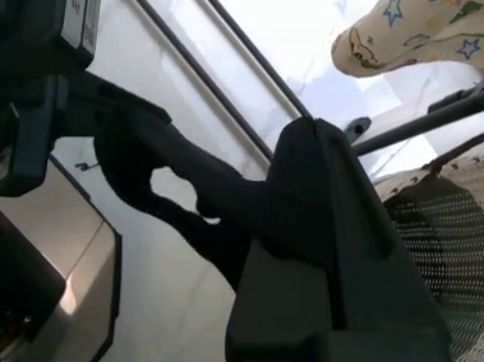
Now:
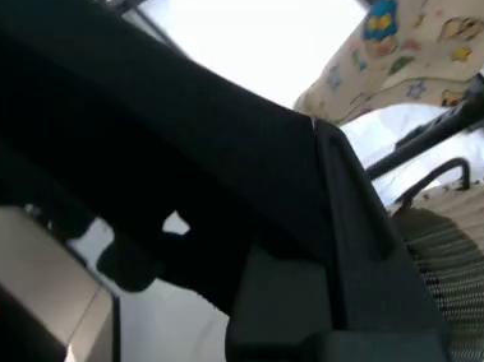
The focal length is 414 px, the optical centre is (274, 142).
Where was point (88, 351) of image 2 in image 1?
[87, 287]
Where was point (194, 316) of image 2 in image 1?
[195, 261]
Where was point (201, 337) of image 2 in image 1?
[199, 278]
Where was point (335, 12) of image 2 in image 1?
out of view
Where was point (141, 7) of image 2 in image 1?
out of view
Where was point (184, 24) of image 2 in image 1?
out of view
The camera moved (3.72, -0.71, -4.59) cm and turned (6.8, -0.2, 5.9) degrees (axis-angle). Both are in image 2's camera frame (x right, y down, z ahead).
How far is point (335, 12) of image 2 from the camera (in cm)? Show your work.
Match in image 1: out of view, so can't triangulate
Estimated depth ≈ 113.9 cm
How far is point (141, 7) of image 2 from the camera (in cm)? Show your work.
Match in image 1: out of view, so can't triangulate
Estimated depth ≈ 99.4 cm
